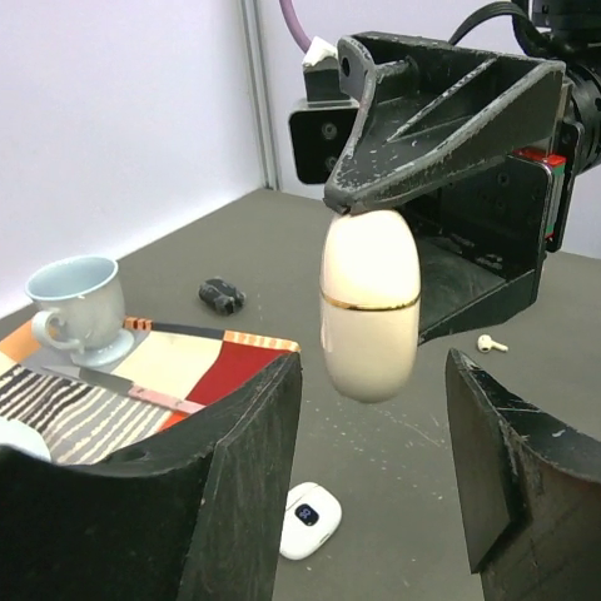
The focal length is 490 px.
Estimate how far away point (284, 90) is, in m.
0.89
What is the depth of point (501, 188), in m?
0.18
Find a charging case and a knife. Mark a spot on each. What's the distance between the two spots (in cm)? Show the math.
Charging case: at (313, 516), depth ≈ 34.6 cm
Knife: at (118, 385), depth ≈ 48.8 cm
Gap in the image plane ≈ 22.3 cm
Depth gap = 48.8 − 34.6 = 14.2 cm
Total distance = √(gap in the image plane² + depth gap²) = √(22.3² + 14.2²) = 26.4 cm
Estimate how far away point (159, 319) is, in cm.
58.7
